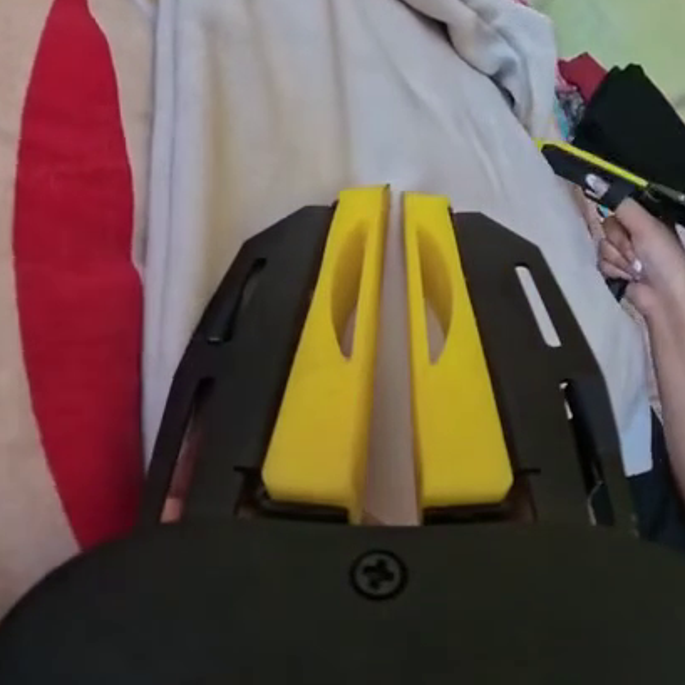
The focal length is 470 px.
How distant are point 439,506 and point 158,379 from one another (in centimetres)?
5.9

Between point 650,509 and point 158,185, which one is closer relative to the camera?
point 158,185

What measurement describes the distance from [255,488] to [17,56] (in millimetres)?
100

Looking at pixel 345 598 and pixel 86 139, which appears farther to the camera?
pixel 86 139

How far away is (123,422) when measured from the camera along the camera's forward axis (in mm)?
87

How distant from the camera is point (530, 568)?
0.178ft

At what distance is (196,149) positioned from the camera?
10.6cm

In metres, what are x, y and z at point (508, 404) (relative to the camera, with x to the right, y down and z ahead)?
(0.027, 0.011, 0.077)

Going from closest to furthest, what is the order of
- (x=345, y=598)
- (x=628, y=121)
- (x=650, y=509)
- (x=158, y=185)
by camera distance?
(x=345, y=598), (x=158, y=185), (x=650, y=509), (x=628, y=121)

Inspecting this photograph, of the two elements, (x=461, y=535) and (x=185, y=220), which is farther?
(x=185, y=220)

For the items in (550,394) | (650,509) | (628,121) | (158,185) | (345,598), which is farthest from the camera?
(628,121)

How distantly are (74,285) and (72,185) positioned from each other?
22mm

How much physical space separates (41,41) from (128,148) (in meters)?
0.034

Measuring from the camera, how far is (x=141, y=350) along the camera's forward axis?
0.095 meters

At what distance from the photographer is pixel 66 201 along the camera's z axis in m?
0.085

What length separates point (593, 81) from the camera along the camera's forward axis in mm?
774

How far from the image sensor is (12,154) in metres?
0.077

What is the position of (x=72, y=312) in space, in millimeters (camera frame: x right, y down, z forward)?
(-51, -3, 83)

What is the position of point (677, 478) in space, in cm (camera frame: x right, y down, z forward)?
(32.7, 15.9, 40.7)

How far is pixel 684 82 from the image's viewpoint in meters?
1.629

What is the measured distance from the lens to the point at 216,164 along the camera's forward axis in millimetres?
115

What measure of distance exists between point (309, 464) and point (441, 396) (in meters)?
0.024

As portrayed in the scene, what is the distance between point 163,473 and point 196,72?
0.313ft
